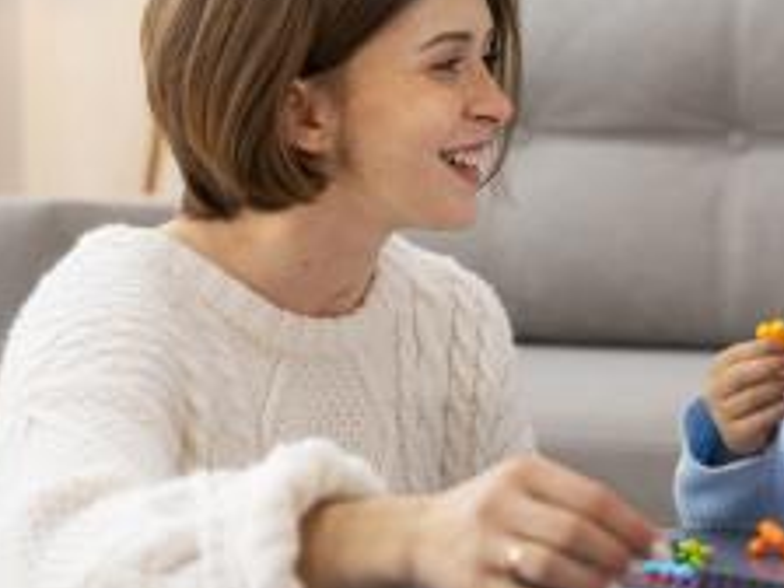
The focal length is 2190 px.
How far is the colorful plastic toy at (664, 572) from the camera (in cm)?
103.7
